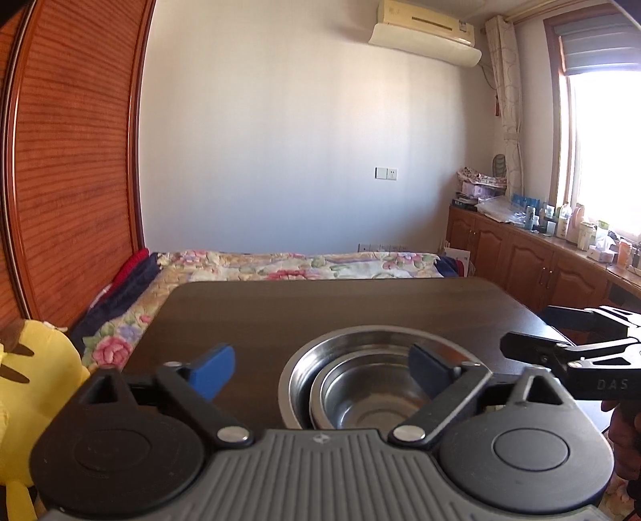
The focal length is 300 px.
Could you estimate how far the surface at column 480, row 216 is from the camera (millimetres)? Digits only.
1898
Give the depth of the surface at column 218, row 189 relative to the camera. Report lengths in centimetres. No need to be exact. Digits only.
206
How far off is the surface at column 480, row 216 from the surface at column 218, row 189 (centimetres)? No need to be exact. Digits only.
191
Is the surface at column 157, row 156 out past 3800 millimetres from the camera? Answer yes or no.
No
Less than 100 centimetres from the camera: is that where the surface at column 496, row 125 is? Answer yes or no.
No
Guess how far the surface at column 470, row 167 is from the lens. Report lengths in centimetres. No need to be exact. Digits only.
219
